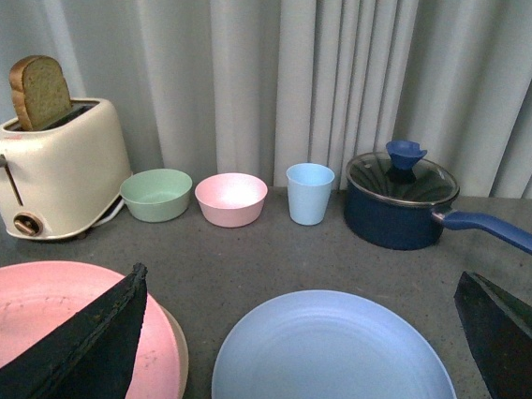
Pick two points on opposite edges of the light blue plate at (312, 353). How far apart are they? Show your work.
Physical span ≈ 21.5 cm
Opposite edges: (218, 354), (435, 354)
Span in the image = 435 - 218 = 217 px
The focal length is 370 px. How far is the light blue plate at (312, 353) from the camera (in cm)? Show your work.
Depth = focal length · physical span / span in the image = 370 · 21.5 / 217 = 36.7 cm
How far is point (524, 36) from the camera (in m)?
0.552
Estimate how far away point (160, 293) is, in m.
0.468
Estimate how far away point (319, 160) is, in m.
0.675
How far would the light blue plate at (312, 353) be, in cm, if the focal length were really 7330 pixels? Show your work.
Depth = focal length · physical span / span in the image = 7330 · 21.5 / 217 = 726.2 cm
